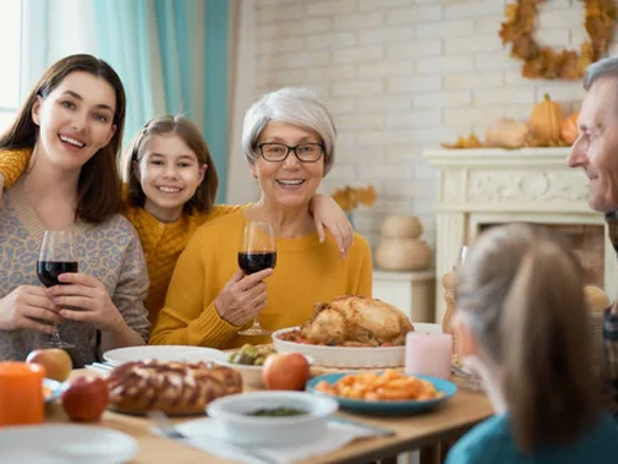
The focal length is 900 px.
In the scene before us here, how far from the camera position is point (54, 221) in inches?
101

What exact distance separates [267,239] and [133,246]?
58 cm

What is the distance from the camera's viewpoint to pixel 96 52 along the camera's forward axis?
452 centimetres

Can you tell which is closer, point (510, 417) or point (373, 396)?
point (510, 417)

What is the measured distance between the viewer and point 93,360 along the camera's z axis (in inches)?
99.9

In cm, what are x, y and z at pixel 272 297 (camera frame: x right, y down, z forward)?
(-11, 19, 266)

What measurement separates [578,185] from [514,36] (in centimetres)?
91

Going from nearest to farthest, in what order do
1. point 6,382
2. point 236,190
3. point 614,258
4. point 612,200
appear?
point 6,382 → point 612,200 → point 614,258 → point 236,190

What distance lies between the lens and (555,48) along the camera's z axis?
4.80 metres

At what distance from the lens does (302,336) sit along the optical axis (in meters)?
2.06

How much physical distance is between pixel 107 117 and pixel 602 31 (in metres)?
3.00

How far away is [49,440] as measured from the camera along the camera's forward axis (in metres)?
1.30

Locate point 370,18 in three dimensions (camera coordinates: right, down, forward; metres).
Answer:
(0.36, -1.27, 5.34)

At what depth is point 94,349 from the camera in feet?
8.41

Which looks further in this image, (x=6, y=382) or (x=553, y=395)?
(x=6, y=382)

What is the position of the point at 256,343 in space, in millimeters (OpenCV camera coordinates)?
(-149, 314, 2523)

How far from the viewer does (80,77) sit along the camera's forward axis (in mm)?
2539

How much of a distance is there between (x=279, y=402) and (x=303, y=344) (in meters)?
0.52

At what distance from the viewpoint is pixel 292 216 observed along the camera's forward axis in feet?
9.10

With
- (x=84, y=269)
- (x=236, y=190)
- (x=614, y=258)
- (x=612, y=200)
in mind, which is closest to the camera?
(x=612, y=200)

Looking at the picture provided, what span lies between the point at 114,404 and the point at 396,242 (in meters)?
3.46

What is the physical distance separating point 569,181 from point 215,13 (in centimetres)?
221
